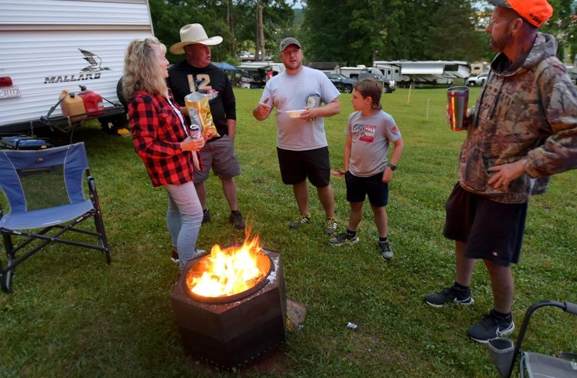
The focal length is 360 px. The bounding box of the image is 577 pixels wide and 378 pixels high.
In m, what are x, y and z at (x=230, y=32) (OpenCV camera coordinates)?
(-5.34, -14.53, 32.77)

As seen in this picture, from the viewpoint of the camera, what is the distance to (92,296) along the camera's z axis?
2888mm

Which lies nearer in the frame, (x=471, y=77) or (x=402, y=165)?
(x=402, y=165)

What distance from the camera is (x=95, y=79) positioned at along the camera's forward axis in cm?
645

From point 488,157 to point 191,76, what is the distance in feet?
8.71

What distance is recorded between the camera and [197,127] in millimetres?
2528

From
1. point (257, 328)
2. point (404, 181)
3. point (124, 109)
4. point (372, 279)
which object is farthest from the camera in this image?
point (124, 109)

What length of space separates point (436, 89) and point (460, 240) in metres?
30.1

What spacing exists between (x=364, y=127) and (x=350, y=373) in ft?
6.20

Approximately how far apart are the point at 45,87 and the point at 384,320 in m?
6.28

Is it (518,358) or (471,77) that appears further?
(471,77)

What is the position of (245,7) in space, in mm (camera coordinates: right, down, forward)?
(-4424, -18699, 36223)

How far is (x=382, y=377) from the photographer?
2.16 metres

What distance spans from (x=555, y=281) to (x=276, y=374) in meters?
2.45

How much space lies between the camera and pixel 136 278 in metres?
3.12

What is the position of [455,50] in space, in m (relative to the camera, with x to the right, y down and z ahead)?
(18.02, -14.98, 37.71)

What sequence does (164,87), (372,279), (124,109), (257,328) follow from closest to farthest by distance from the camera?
(257,328)
(164,87)
(372,279)
(124,109)

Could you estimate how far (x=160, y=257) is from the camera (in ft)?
11.3

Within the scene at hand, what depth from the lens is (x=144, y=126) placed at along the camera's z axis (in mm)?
2441

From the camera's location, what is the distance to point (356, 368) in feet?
7.29

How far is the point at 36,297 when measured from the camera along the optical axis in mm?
2900

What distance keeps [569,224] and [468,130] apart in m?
2.81
